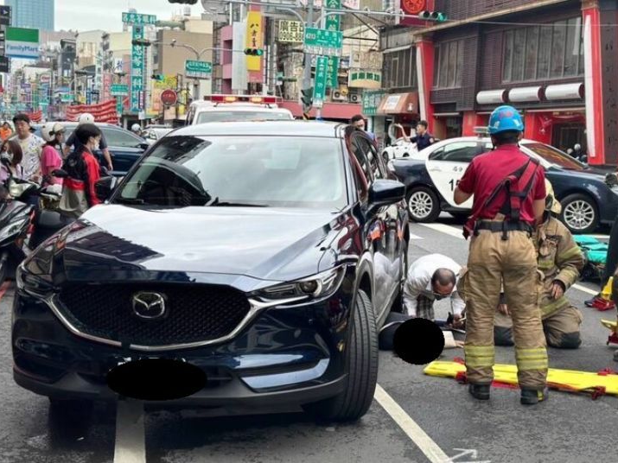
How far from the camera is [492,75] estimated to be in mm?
36066

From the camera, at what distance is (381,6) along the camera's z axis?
59.0 m

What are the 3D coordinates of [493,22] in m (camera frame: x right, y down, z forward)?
(7.51, -8.47, 35.31)

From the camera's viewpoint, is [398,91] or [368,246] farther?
[398,91]

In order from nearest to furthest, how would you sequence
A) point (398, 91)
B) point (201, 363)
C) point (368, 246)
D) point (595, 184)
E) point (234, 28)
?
point (201, 363)
point (368, 246)
point (595, 184)
point (398, 91)
point (234, 28)

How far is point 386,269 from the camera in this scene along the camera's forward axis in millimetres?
5856

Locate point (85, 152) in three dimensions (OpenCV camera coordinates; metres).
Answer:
(-2.26, -0.80, 8.75)

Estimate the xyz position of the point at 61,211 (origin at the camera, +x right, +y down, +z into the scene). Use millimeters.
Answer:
(-2511, -206, 8799)

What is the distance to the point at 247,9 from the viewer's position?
3077 inches

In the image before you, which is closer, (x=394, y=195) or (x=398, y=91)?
(x=394, y=195)

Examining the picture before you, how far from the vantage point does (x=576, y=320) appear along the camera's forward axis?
6.72 meters

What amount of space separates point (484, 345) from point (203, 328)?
1.99m

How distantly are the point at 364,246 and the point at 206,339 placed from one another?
1.33 meters

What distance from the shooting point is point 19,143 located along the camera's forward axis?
10.8m

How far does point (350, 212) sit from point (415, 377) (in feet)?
4.42

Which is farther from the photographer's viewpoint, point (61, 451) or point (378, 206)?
point (378, 206)

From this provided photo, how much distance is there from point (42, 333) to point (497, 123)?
2.87m

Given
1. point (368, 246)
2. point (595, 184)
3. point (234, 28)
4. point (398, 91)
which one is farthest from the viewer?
point (234, 28)

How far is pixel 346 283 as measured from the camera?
14.0ft

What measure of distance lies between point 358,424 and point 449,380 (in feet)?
3.89

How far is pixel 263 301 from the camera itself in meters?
3.91

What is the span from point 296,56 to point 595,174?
185 feet

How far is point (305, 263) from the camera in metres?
4.13
